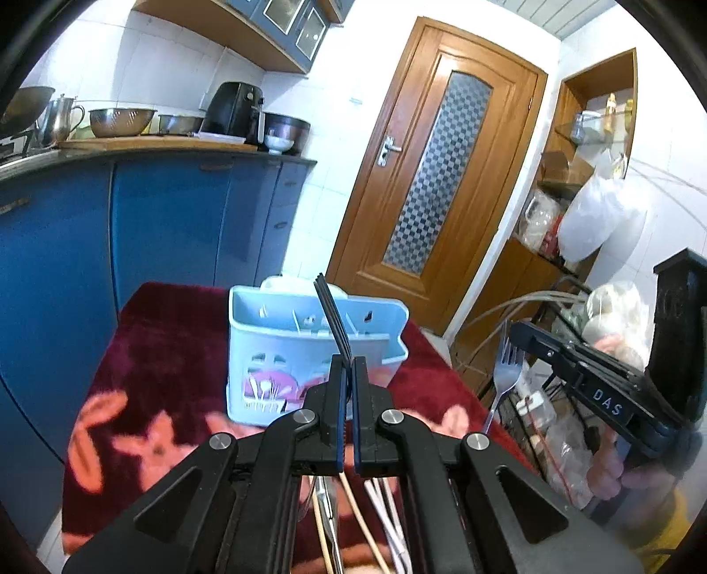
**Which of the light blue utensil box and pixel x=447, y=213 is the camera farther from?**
pixel x=447, y=213

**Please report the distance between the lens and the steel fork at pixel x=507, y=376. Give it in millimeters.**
172

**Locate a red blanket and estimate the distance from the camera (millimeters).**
x=168, y=336, 324 millimeters

